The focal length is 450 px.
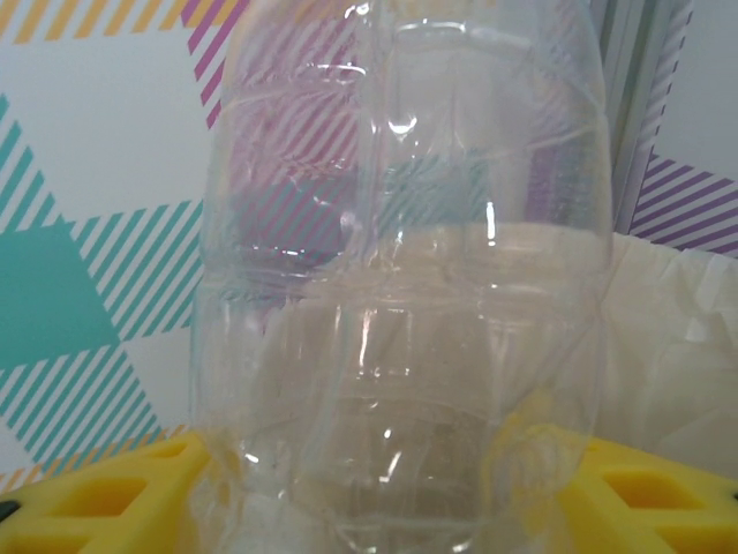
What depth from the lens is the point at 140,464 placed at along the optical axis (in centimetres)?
7.4

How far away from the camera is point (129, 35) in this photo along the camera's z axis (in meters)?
0.21

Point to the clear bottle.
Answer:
(404, 289)

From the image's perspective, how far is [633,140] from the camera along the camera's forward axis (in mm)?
297

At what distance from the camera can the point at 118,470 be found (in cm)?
7.2

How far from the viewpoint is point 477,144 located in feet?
0.90

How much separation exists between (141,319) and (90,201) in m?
0.08

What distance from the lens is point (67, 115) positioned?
22.4cm

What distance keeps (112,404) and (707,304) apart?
38.0 centimetres

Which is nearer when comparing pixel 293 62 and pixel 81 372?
pixel 293 62

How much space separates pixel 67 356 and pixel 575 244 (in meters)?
0.34

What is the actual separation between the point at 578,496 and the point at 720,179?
0.896 ft

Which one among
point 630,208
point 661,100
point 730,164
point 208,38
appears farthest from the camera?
point 630,208

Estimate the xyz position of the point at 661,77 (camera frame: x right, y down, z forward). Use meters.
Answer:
(0.182, -0.123, 0.275)

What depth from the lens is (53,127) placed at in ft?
0.74

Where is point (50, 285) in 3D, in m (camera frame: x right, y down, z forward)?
(-0.185, 0.004, 0.264)

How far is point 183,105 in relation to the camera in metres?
0.24

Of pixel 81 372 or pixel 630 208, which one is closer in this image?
pixel 81 372
